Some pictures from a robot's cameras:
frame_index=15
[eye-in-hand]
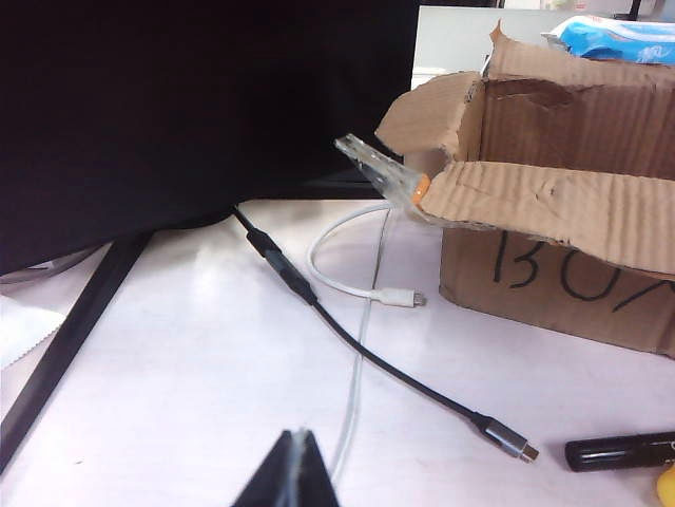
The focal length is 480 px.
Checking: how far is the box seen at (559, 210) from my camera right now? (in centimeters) 23.4 centimetres.
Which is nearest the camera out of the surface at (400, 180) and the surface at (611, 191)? The surface at (611, 191).
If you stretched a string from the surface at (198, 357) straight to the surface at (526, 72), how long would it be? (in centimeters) 30.1 centimetres.
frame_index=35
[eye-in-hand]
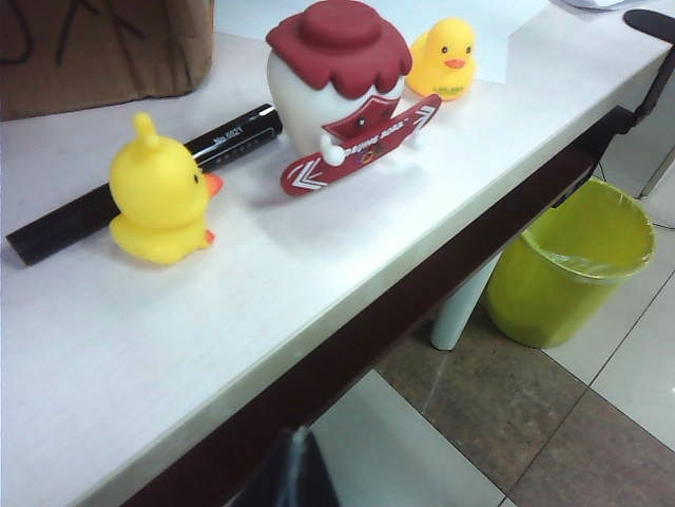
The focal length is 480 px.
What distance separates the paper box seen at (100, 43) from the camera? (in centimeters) 24.9 centimetres.
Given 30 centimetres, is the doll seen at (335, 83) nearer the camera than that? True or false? True.
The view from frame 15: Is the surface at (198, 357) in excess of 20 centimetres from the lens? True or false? True.
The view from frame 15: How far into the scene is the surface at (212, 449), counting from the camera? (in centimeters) 25.1 centimetres.
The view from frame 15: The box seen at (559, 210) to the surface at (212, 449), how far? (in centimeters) 21.3 centimetres.
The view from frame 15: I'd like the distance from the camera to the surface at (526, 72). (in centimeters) 34.7 centimetres.
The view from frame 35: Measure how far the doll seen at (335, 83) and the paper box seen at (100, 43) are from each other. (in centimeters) 13.9 centimetres.
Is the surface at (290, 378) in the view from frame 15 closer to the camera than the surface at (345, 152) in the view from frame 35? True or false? False.
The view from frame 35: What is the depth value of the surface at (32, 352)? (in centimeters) 17.6 centimetres.
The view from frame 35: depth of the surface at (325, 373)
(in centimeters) 20.4 centimetres.
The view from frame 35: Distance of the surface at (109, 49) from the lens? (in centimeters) 25.2 centimetres.
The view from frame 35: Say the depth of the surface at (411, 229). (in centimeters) 22.6 centimetres.
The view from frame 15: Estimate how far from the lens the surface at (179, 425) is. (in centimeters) 26.3 centimetres.
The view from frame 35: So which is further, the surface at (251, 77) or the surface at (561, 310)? The surface at (561, 310).
